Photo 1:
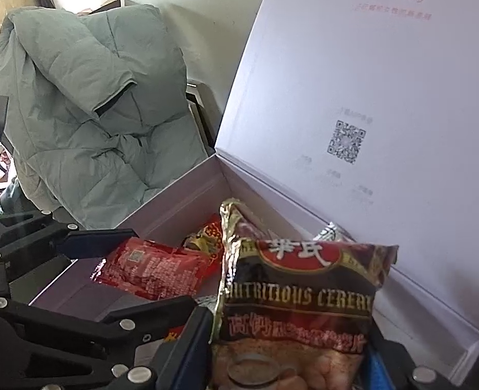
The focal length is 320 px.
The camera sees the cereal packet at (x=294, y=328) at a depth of 9.2 centimetres.
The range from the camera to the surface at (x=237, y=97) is 22.6 centimetres.
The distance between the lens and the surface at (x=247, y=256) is 10.5 centimetres.
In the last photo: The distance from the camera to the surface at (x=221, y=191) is 26.1 centimetres.
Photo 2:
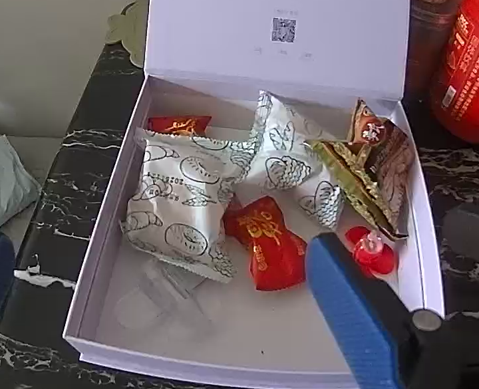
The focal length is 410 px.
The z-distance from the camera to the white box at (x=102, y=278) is 26.0 centimetres.
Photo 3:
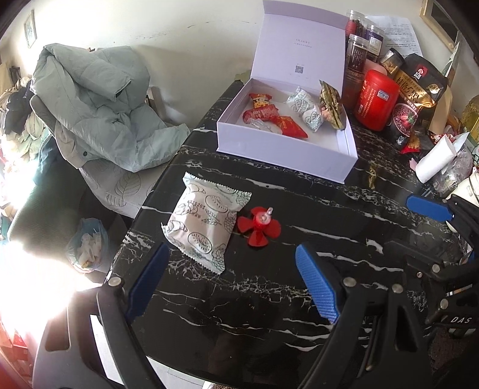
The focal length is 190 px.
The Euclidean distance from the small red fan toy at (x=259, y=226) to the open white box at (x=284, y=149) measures 12.6 centimetres.
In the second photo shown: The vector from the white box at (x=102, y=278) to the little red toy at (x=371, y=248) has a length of 18.7 centimetres.
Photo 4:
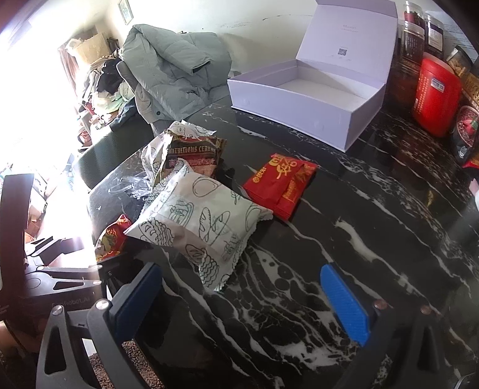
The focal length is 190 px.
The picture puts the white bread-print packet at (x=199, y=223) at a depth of 12.9 centimetres.
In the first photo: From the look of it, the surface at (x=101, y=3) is 105.2 centimetres from the camera.
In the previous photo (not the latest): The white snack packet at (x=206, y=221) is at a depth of 19.7 centimetres.
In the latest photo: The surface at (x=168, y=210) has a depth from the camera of 13.3 centimetres.
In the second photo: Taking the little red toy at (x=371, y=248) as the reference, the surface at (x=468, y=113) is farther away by 7.9 centimetres.
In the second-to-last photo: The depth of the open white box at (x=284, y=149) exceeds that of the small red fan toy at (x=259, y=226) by 5.5 centimetres.
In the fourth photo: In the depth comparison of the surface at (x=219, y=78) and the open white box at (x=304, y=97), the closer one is the open white box at (x=304, y=97).
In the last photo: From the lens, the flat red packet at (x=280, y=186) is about 17.4 centimetres away.
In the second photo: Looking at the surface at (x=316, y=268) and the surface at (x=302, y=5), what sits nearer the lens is the surface at (x=316, y=268).
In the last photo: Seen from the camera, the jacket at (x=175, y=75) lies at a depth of 68.8 centimetres.
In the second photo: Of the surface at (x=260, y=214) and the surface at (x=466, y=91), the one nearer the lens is the surface at (x=260, y=214).
